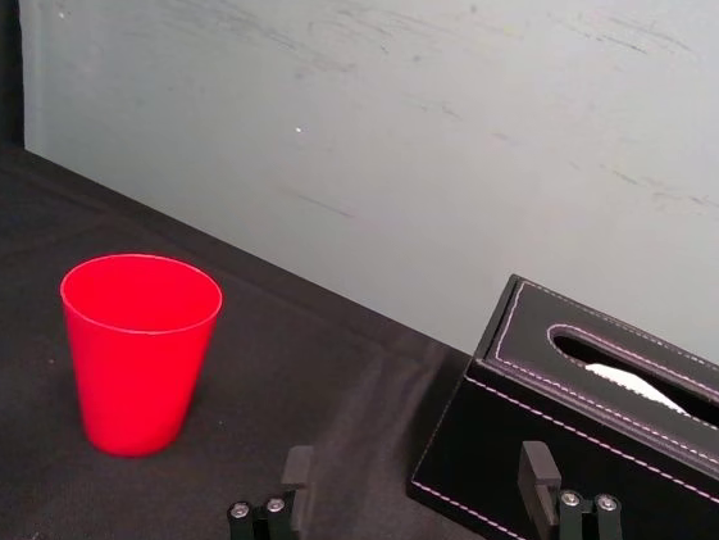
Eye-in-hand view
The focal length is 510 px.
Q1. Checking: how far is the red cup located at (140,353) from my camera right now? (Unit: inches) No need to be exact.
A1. 8 in.

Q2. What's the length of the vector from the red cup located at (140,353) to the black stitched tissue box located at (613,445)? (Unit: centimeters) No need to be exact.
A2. 20 cm.

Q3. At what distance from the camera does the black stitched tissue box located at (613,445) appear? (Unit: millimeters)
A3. 217 mm.

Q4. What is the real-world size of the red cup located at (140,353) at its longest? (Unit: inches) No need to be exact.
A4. 4 in.

